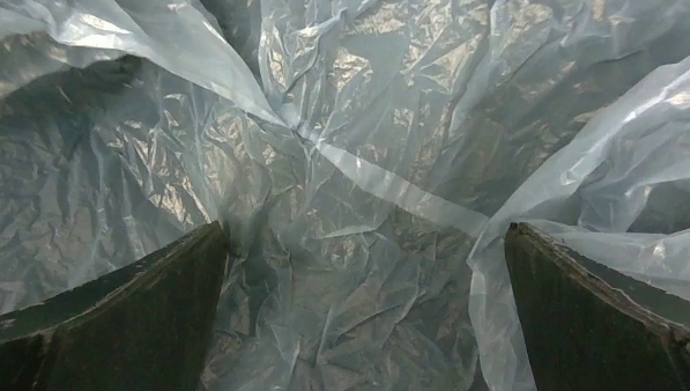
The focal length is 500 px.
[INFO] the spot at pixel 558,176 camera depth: 127 millimetres
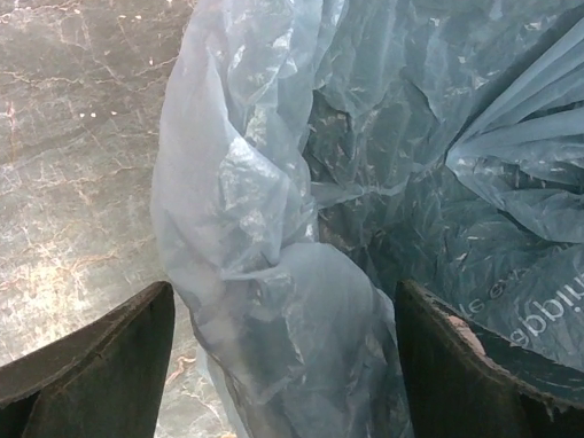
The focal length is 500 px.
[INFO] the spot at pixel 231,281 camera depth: 122 millimetres
